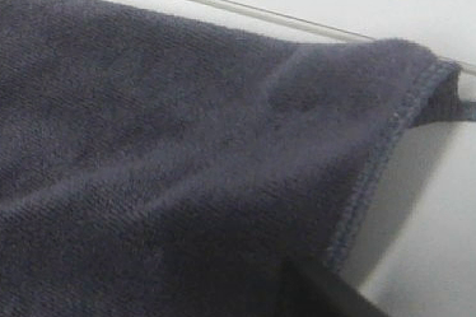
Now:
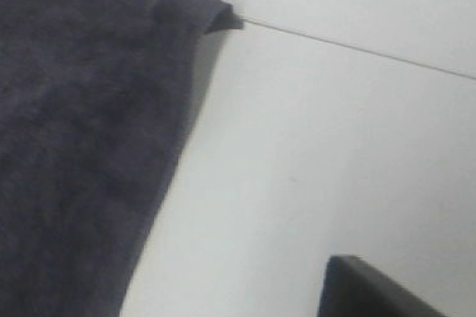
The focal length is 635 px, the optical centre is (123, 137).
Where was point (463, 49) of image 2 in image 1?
out of view
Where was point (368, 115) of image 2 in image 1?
out of view
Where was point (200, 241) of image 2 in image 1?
out of view
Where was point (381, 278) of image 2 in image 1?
on the gripper
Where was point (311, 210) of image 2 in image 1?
out of view
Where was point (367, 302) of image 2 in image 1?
on the gripper
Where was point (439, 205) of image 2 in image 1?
out of view
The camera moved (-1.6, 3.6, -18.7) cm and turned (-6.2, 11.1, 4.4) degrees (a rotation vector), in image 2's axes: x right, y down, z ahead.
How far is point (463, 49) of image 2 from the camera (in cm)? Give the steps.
Same point in image 1: out of view, so can't triangulate
Depth ≈ 36.6 cm
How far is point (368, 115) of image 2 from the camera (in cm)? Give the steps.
Same point in image 1: out of view, so can't triangulate
Depth ≈ 36.5 cm
